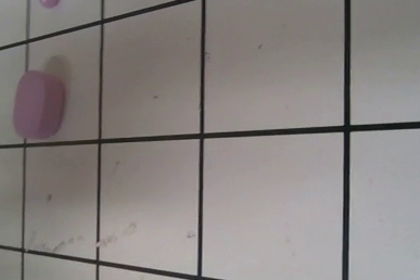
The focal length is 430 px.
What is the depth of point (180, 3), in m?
0.32
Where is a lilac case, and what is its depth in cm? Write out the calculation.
Pixel: (38, 104)
Opposite edges: (39, 71), (39, 139)
Size in the image = 139 − 71 = 68 px
Actual size ≈ 5.8 cm
Depth = focal length × actual size ÷ size in the image = 430 × 5.8 ÷ 68 = 36.7 cm
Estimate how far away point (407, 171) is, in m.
0.23
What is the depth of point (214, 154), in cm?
29.6
